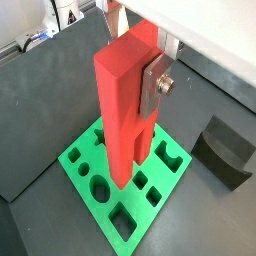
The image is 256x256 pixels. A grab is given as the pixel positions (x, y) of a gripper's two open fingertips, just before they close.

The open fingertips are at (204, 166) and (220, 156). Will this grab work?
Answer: Yes

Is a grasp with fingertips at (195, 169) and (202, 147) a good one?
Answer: No

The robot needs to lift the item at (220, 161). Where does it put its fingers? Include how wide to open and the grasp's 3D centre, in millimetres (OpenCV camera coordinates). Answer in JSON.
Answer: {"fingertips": [[204, 166], [211, 145]], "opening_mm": 54, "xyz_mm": [209, 50, 393]}

